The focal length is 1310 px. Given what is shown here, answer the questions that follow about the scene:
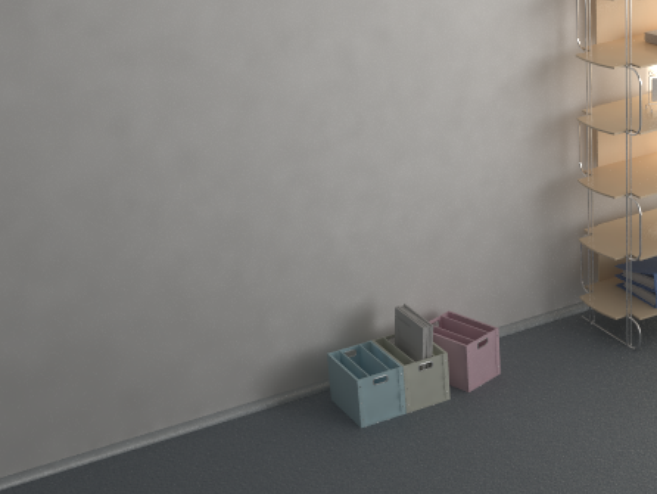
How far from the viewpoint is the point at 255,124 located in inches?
179

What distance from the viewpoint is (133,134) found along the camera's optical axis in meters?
4.35

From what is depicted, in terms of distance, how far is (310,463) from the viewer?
4.54 m

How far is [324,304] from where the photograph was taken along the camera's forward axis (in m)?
4.91

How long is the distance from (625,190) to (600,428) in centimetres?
91

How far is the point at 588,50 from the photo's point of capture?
492 centimetres

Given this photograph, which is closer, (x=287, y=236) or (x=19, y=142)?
(x=19, y=142)

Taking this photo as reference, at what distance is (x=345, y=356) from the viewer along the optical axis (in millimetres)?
4835

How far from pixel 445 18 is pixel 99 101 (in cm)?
132

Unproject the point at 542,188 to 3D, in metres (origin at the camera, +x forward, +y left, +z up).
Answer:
(5.18, -0.84, 0.23)

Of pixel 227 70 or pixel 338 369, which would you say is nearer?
pixel 227 70

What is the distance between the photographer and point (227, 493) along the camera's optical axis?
4.41m

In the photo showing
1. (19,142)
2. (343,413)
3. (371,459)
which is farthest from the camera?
(343,413)

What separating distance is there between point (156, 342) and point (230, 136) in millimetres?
785

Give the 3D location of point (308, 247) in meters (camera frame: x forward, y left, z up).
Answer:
(4.79, 0.07, 0.00)

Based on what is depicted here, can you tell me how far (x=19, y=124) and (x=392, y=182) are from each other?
1.42 meters

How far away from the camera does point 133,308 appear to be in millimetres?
4561

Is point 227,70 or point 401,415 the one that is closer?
point 227,70

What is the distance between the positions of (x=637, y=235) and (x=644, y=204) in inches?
12.6

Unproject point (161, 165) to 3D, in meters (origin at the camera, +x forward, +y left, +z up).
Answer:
(4.43, 0.57, 0.28)

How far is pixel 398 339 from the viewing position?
4.92m

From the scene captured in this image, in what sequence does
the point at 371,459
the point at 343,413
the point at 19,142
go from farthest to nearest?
the point at 343,413
the point at 371,459
the point at 19,142

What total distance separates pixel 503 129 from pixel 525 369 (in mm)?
918
